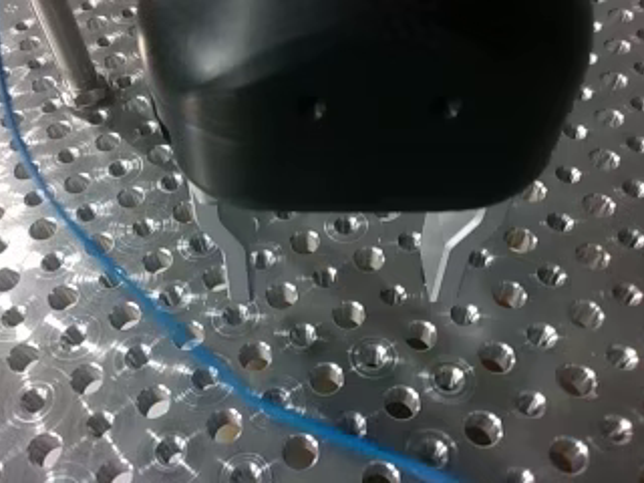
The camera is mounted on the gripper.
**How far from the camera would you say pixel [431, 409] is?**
15.3 centimeters.

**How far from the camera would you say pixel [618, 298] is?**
17.2 centimeters.

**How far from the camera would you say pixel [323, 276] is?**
17.9 centimeters.

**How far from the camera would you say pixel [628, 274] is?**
17.5 centimeters.

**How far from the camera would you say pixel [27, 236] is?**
18.9 centimeters.

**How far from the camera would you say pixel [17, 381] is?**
16.0 centimeters.

